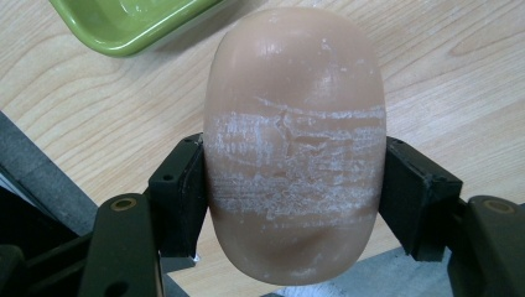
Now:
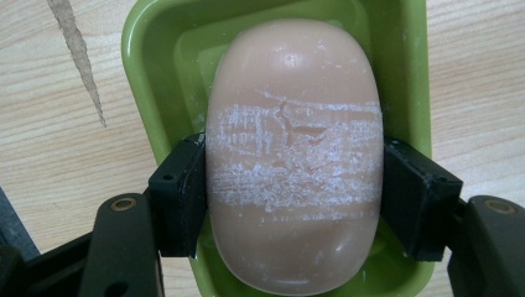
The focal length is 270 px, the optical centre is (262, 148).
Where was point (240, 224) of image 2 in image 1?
moved
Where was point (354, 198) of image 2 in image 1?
moved
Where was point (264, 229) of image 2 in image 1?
moved
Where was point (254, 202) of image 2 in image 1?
moved
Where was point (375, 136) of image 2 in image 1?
moved
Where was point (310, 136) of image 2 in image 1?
moved
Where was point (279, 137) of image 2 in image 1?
moved
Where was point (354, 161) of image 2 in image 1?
moved
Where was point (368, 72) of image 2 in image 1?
moved
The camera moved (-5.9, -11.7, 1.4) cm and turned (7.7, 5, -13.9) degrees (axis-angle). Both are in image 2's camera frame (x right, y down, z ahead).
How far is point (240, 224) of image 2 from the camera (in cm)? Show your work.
In image 1: it moved, so can't triangulate
Depth by eye ~ 7.7 cm
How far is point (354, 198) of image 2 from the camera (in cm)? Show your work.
In image 1: it moved, so can't triangulate
Depth by eye ~ 7.5 cm
